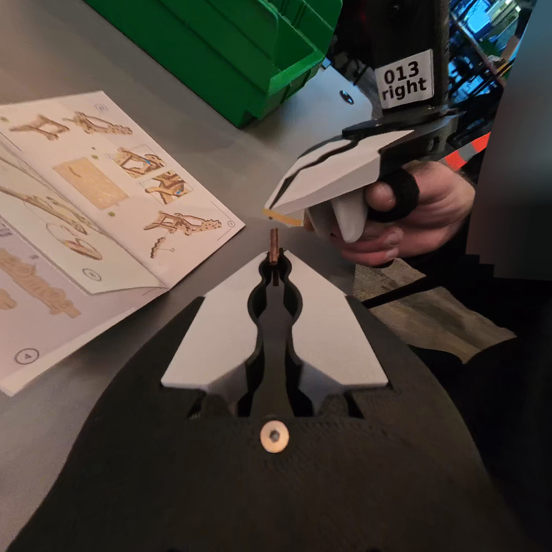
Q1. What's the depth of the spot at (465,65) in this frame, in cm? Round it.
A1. The spot at (465,65) sits about 342 centimetres away.

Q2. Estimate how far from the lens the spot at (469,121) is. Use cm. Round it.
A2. Looks like 334 centimetres.

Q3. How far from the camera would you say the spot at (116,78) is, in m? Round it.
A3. Roughly 0.21 metres.

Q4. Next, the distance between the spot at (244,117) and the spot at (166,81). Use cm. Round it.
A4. Around 8 centimetres, point to point.

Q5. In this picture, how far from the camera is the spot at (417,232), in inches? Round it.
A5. Somewhere near 8 inches.

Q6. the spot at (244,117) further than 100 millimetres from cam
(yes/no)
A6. Yes.

